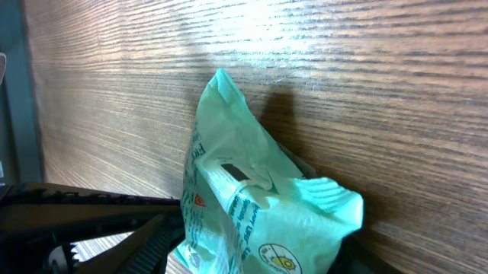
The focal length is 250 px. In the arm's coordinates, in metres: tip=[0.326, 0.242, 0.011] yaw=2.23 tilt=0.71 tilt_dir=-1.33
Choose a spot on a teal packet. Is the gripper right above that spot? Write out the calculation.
Teal packet: pixel (270, 219)
Going straight down, the gripper lands at: (241, 227)
Error right in the picture ≈ 0.020 m
Error up in the picture ≈ 0.014 m
Picture right, in the arm's axes = (cos(yaw), sin(yaw)) = (cos(2.23), sin(2.23)) = (-0.612, 0.790)
Picture up, in the arm's axes = (-sin(yaw), cos(yaw)) = (-0.790, -0.612)
Move = error right · picture right + error up · picture up = 0.020 · (-0.612, 0.790) + 0.014 · (-0.790, -0.612) = (-0.023, 0.007) m
Goal = tip + move = (0.326, 0.242) + (-0.023, 0.007) = (0.303, 0.249) m
Distance to move = √((-0.023)² + 0.007²) = 0.024 m
Lined up (within 0.02 m)? 0.024 ≥ 0.02, so no
